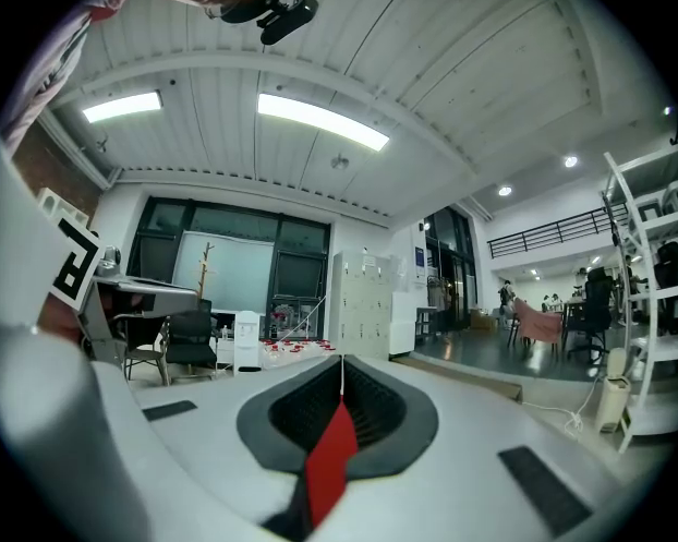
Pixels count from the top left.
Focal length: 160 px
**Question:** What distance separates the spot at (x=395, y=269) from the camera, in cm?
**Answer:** 331.8 cm

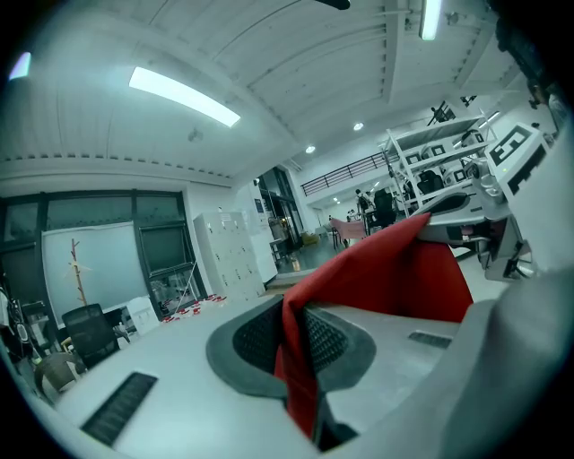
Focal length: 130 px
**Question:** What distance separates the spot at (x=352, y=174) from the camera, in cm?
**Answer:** 490.7 cm

